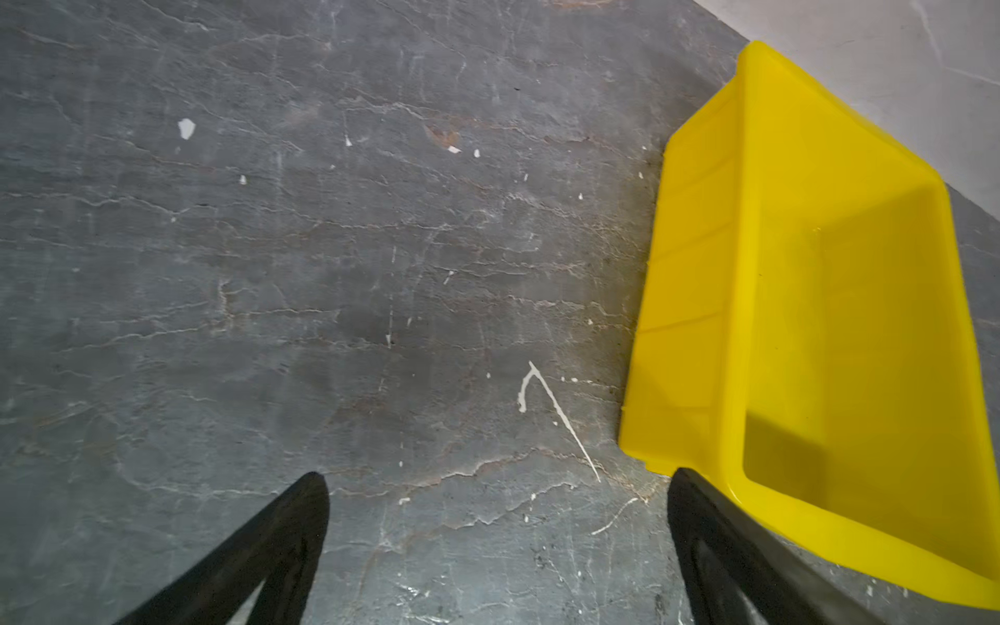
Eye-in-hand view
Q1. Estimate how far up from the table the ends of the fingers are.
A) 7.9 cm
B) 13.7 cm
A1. A

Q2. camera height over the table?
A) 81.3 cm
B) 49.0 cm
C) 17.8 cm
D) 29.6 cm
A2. C

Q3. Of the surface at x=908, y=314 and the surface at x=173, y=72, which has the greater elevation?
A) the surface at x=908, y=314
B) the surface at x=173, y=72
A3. A

